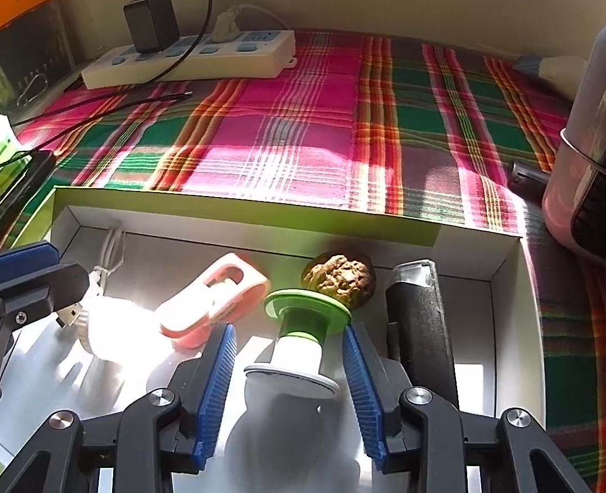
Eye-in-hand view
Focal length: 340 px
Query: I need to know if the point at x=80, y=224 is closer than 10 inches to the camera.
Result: Yes
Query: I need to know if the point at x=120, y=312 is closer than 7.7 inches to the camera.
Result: Yes
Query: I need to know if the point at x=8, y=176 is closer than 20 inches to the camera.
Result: Yes
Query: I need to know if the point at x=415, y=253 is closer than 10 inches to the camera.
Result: Yes
